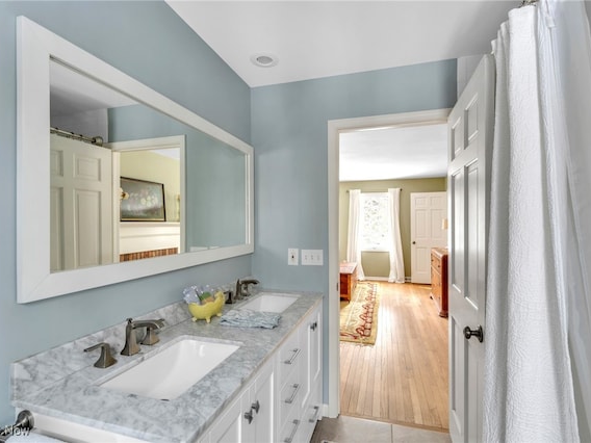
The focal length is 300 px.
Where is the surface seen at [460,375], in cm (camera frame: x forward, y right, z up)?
(163, 91, -85)

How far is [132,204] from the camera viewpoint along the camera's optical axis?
127 cm

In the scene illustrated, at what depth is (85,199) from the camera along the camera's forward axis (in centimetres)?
108

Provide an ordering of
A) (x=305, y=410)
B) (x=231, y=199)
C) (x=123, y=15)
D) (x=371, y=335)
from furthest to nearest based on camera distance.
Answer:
(x=371, y=335), (x=231, y=199), (x=305, y=410), (x=123, y=15)

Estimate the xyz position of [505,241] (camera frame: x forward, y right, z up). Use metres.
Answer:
(1.06, 0.75, -0.07)

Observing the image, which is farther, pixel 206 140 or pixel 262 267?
pixel 262 267

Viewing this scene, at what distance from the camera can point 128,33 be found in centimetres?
126

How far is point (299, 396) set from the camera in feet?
5.27

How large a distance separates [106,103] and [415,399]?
2.71 m

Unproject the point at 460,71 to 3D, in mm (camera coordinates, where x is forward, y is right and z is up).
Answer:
(1830, 1018, 926)

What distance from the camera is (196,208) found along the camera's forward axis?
168cm

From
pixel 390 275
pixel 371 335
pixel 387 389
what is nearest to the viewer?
pixel 387 389

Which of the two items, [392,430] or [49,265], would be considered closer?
[49,265]

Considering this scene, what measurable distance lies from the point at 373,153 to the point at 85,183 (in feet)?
12.9

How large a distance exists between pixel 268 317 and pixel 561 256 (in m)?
1.15

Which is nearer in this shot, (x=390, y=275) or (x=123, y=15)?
(x=123, y=15)

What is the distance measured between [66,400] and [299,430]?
1.14 m

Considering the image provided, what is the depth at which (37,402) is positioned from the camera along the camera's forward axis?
85cm

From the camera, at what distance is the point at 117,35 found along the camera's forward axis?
1.21 metres

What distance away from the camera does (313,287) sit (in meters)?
2.16

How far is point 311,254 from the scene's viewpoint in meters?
2.16

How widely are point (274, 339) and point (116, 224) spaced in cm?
78

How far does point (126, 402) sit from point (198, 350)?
0.44 meters
